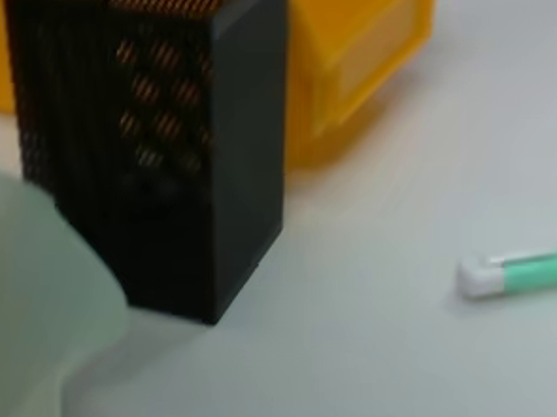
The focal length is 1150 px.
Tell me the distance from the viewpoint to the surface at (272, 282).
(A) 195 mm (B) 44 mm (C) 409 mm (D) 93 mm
(C)

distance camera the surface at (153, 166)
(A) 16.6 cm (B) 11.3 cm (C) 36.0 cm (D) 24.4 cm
(C)

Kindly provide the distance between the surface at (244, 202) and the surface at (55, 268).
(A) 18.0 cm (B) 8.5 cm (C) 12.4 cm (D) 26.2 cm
(B)

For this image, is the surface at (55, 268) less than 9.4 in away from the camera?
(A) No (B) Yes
(A)

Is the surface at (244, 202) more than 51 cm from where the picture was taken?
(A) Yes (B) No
(B)

